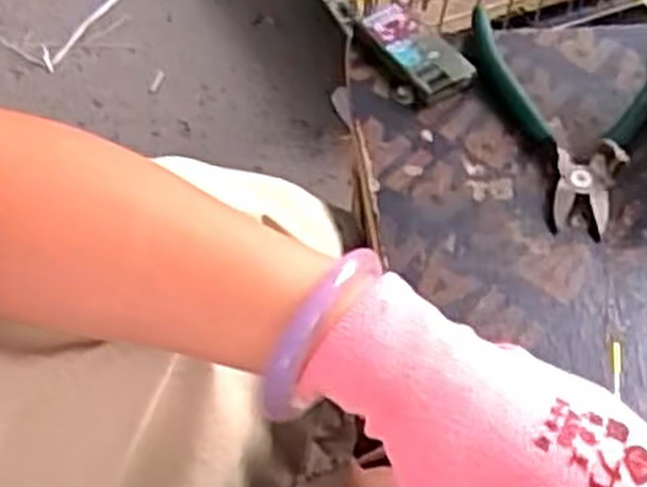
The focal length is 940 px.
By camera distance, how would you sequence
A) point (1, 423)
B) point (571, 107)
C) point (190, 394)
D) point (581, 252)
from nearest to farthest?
point (1, 423), point (190, 394), point (581, 252), point (571, 107)

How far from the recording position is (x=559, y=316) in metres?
0.430

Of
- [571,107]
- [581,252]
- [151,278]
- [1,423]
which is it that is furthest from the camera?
[571,107]

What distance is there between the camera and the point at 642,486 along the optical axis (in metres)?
0.296

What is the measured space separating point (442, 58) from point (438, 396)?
25.1 cm

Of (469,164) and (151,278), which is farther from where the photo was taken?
(469,164)

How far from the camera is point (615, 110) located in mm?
499

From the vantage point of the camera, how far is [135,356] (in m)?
0.379

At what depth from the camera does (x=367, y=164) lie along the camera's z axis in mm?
474

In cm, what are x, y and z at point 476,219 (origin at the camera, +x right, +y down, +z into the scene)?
(7.5, -1.2, 46.1)

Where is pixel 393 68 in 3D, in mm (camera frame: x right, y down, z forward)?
(38, -95, 507)

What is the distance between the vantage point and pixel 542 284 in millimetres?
439

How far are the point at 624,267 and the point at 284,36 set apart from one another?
100.7 cm

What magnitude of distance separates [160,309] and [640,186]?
265mm

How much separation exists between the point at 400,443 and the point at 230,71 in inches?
42.67

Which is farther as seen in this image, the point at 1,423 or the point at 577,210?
the point at 577,210

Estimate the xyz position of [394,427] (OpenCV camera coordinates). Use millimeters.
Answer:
(23, 60, 307)

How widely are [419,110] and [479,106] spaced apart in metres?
0.034

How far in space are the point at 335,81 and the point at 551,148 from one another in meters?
0.850

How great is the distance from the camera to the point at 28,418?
0.367m

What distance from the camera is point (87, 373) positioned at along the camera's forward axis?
37.1 cm

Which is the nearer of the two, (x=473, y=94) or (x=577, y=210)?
(x=577, y=210)

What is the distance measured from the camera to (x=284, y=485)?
0.526 m
